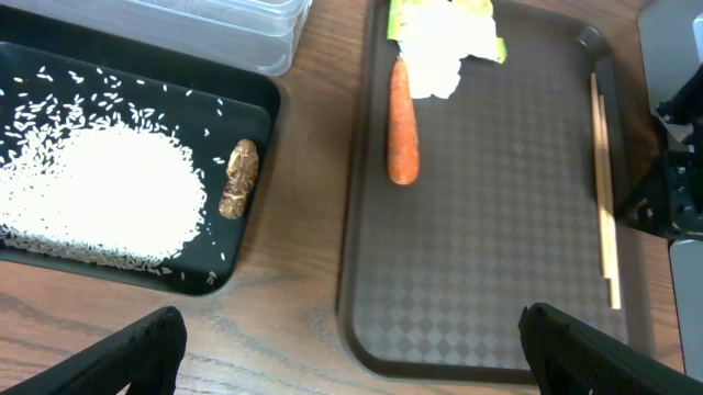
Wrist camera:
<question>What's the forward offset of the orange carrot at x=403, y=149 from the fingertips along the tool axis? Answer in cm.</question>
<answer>23.4 centimeters in the pointing direction.</answer>
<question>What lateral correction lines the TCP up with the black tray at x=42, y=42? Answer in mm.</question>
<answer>Close to 274 millimeters left.</answer>
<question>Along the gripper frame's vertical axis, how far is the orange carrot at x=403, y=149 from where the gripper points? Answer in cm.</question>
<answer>You'd move 2.9 centimeters down.</answer>
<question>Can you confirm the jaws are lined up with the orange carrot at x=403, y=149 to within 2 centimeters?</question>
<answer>no</answer>
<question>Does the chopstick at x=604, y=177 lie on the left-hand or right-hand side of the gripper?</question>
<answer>Right for the chopstick at x=604, y=177.</answer>
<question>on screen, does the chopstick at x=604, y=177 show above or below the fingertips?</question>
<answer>The chopstick at x=604, y=177 appears above the fingertips in the picture.</answer>
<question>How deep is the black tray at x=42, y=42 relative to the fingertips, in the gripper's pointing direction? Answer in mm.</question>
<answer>Close to 267 millimeters.</answer>
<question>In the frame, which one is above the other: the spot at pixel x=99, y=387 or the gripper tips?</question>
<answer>The gripper tips appear above the spot at pixel x=99, y=387 in the frame.</answer>
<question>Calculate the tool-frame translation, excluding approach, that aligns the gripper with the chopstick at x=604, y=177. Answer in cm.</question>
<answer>It's 27.4 centimeters right and 7.8 centimeters down in the gripper's frame.</answer>
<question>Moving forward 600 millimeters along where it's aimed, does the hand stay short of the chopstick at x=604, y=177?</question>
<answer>no</answer>
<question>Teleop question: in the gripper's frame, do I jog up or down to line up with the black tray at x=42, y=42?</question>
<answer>Move up.</answer>
